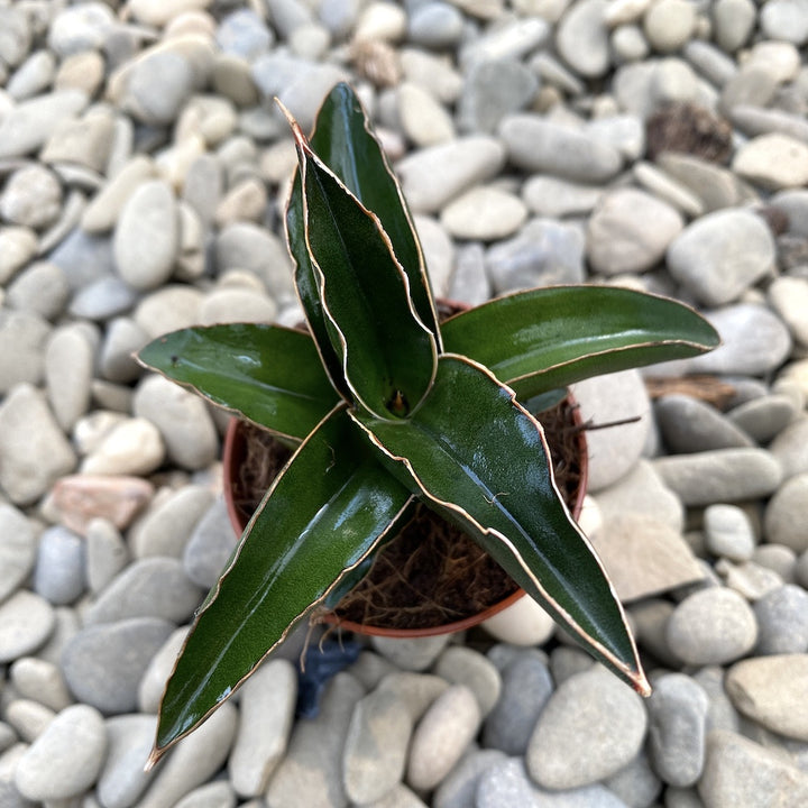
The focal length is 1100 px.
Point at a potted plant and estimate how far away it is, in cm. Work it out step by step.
Position in the image: (397, 421)
Edge pixels: (156, 758), (397, 185)
Size in pixels = √((397 − 156)² + (758 − 185)²) = 622 px
Real size ≈ 13.3 cm
Distance = focal length × real size ÷ size in pixels = 1100 × 13.3 ÷ 622 = 23.5 cm
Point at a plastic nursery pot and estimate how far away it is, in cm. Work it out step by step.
Position in the image: (444, 627)
Edge pixels: (229, 506), (576, 516)
Size in pixels = √((576 − 229)² + (516 − 506)²) = 347 px
Real size ≈ 9.3 cm
Distance = focal length × real size ÷ size in pixels = 1100 × 9.3 ÷ 347 = 29.5 cm
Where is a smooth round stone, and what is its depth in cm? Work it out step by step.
Position in the image: (263, 726)
Edge pixels: (244, 797), (281, 659)
Size in pixels = √((281 − 244)² + (797 − 659)²) = 143 px
Real size ≈ 4.0 cm
Distance = focal length × real size ÷ size in pixels = 1100 × 4.0 ÷ 143 = 30.8 cm
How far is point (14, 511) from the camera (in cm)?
36.2
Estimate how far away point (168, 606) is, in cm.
33.8
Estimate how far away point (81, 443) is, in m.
0.381
